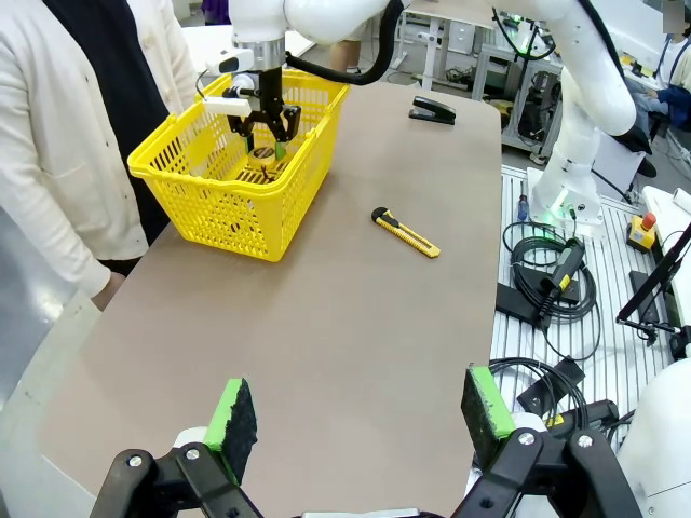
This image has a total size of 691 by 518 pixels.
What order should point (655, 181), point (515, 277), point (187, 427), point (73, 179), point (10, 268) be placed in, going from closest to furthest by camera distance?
point (187, 427), point (73, 179), point (515, 277), point (10, 268), point (655, 181)

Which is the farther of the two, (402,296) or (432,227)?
(432,227)

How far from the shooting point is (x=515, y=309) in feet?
2.407

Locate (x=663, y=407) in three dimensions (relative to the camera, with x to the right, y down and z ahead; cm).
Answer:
(29.3, 13.3, 25.2)

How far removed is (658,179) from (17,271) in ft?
15.204

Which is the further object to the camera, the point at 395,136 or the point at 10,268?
the point at 10,268

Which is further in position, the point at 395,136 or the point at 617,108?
the point at 395,136

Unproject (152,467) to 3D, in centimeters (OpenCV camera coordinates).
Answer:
(-5.3, 5.7, 8.9)

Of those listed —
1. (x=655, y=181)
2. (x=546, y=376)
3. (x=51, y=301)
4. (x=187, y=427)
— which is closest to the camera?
(x=187, y=427)

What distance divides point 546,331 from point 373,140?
1.847 feet

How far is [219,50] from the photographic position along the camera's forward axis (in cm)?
133.9

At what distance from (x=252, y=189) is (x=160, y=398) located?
0.310 m

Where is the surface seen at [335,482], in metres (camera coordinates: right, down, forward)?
(-0.010, 0.264, 0.417)

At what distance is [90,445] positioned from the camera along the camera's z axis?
1.370 feet

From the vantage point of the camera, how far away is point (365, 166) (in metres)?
0.796

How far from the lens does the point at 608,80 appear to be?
55.4cm

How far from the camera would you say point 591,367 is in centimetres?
65.7

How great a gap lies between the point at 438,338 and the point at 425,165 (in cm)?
41.3

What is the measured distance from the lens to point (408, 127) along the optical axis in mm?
907

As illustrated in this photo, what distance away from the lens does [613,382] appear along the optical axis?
0.632 metres

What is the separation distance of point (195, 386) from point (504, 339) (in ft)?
1.836

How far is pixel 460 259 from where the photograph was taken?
642 mm

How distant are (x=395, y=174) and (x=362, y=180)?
0.242ft
